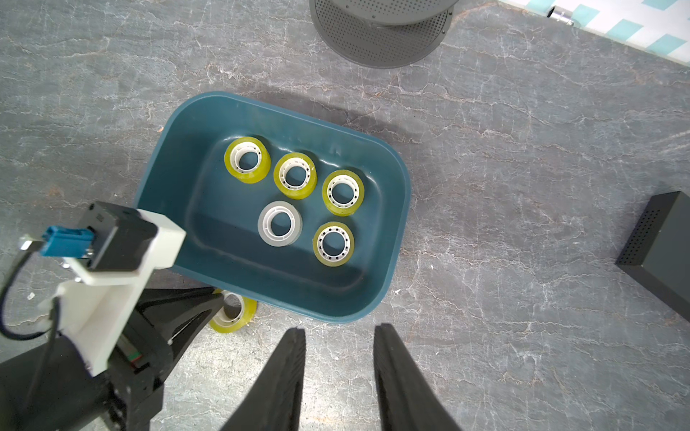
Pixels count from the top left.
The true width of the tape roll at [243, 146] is 53 millimetres.
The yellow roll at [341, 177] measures 47 millimetres across.
